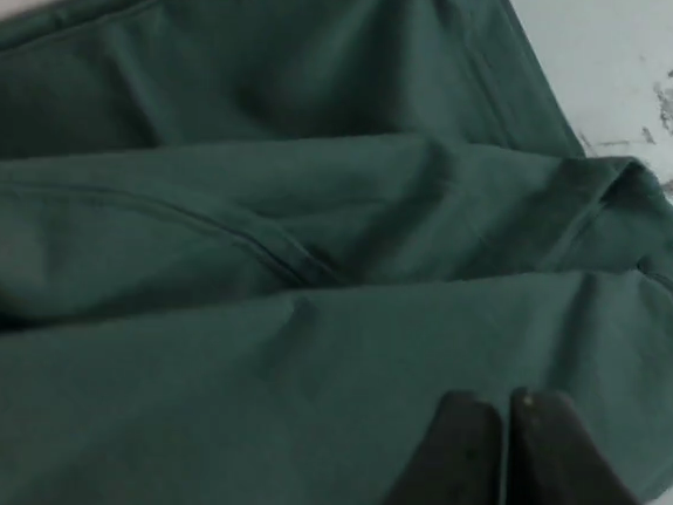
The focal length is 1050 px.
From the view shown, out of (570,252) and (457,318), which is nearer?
(457,318)

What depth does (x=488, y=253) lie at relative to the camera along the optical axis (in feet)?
1.119

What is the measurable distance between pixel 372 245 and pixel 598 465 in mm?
238

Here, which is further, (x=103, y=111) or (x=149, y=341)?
(x=103, y=111)

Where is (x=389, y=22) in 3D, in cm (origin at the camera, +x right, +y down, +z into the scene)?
(1.7, -7.5, 34.4)

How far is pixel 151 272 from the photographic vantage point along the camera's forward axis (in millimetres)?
288

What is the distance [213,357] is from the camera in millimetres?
291

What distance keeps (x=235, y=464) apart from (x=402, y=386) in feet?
0.169

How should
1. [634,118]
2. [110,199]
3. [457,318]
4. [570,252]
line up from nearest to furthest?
[110,199] < [457,318] < [570,252] < [634,118]

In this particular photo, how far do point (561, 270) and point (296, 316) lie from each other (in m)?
0.104

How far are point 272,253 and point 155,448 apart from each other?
6.3 centimetres

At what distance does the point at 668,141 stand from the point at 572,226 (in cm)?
7.8

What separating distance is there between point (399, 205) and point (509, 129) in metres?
0.065

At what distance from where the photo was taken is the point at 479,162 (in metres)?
0.347

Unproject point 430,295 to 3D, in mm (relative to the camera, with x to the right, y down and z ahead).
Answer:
(28, 13, 316)

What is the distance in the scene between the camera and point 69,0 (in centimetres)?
33.6

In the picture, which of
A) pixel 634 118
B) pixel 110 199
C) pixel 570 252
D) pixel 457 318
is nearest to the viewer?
pixel 110 199

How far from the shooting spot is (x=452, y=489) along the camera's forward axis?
92 mm

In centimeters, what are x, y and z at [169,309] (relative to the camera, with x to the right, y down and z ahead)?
(-4.4, 1.5, 29.2)

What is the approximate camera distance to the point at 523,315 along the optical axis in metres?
0.324

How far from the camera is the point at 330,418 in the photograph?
0.300 metres

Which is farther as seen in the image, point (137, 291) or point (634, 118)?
point (634, 118)

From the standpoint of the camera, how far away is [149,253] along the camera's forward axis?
28.5 cm
